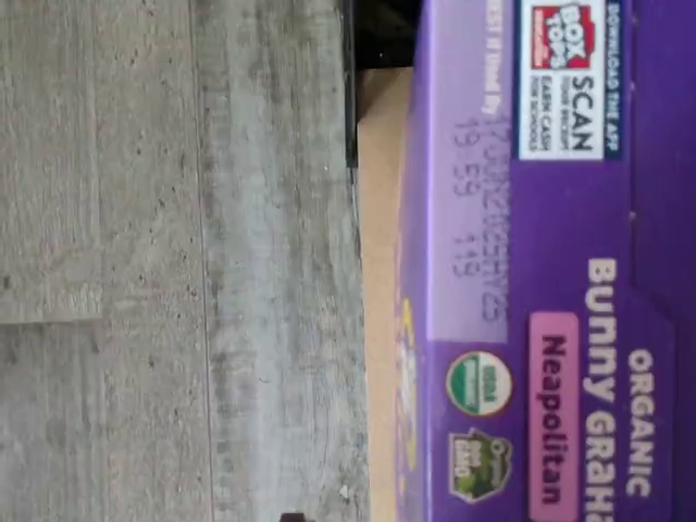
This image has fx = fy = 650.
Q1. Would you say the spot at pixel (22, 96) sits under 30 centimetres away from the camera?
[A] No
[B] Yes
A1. [A]

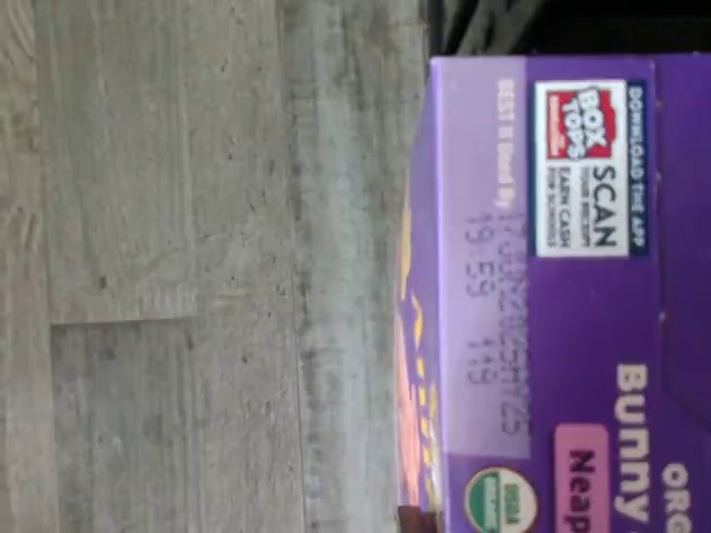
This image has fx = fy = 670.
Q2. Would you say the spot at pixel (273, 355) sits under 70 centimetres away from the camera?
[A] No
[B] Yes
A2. [B]

